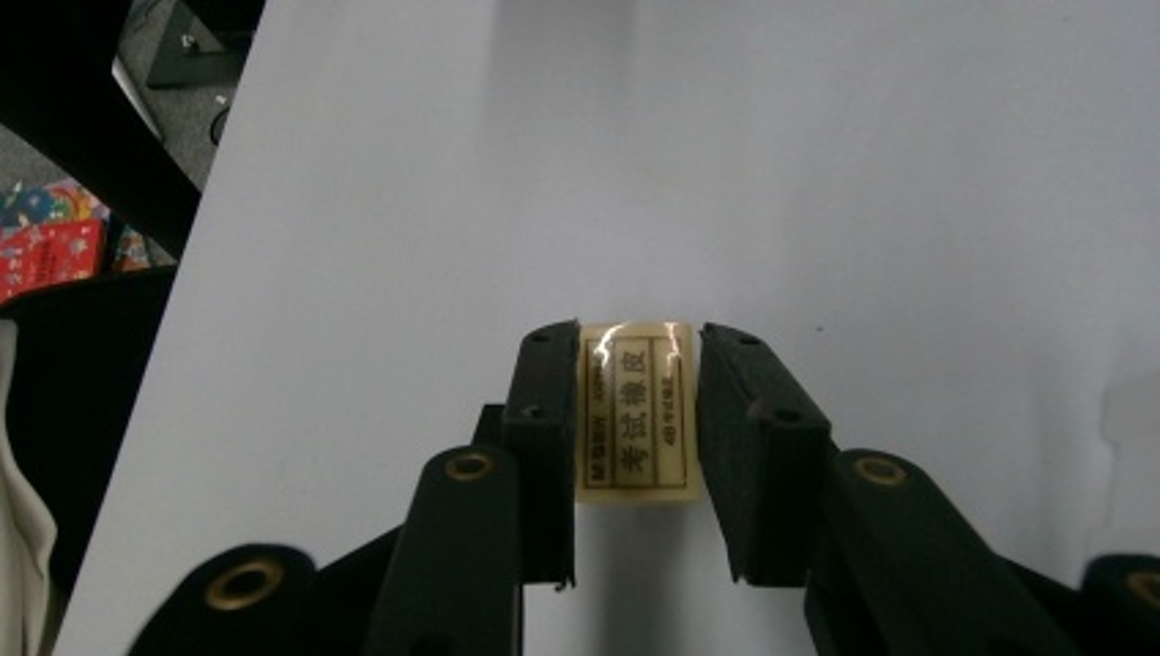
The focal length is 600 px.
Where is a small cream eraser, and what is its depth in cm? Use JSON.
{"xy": [638, 468], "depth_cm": 8.6}
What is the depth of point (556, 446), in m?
0.069
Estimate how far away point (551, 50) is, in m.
0.166
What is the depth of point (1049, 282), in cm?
12.6
